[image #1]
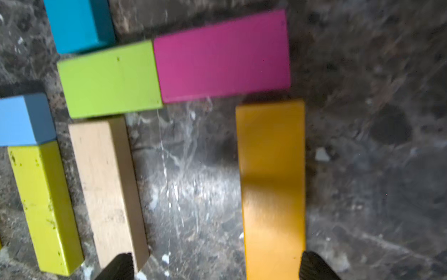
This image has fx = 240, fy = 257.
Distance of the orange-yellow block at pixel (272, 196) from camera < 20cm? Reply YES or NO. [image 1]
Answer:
YES
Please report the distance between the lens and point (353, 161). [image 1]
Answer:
Depth: 11.6cm.
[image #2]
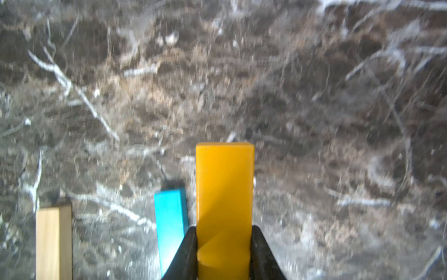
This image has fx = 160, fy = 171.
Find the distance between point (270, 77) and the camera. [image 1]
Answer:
Point (270, 77) sits about 10.1cm away.
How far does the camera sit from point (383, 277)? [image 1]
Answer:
12.7cm.
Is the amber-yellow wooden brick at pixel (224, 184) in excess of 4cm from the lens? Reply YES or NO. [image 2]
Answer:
YES
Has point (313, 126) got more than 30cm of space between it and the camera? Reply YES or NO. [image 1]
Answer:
NO
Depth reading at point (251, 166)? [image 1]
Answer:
It's 11.0cm away.
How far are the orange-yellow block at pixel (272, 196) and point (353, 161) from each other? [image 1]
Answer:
Around 4.2cm, point to point.
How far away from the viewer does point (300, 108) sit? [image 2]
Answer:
The depth is 16.5cm.
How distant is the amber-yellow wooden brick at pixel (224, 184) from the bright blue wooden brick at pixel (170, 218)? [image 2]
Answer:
About 11.3cm.
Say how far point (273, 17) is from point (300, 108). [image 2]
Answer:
About 9.8cm apart.
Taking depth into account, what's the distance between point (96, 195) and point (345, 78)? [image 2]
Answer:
roughly 30.2cm
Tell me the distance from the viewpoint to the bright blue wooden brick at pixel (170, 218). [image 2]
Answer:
I'd estimate 16.0cm.
